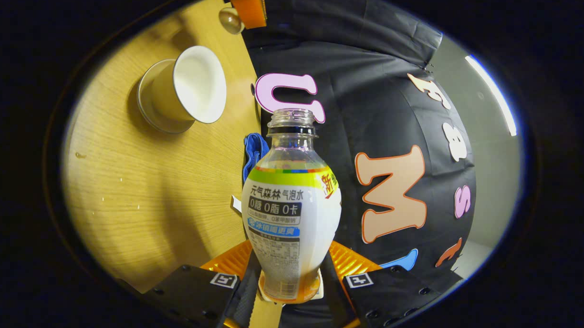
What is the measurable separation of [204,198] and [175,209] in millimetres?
70

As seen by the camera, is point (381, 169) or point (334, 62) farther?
point (334, 62)

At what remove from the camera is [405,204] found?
46.9cm

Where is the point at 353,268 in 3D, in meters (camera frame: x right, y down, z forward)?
(0.040, 0.077, 0.072)

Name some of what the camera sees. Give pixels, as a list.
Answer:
- water bottle (292, 200)
- teacup (189, 90)

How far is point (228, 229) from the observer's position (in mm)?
246

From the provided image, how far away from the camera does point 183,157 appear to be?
0.167 m

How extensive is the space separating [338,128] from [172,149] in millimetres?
597

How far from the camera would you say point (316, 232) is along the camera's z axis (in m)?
0.071

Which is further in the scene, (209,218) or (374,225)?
(374,225)

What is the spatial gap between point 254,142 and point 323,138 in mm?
296

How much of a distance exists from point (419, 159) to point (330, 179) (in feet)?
2.144

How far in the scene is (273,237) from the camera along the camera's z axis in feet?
0.230

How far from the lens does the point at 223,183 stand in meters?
0.275

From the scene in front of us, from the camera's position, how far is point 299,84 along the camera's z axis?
652 millimetres

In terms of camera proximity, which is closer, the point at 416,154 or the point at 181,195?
the point at 181,195

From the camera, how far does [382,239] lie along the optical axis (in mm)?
472

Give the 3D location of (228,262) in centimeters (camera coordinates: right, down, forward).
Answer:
(-4.4, 7.7, 7.8)
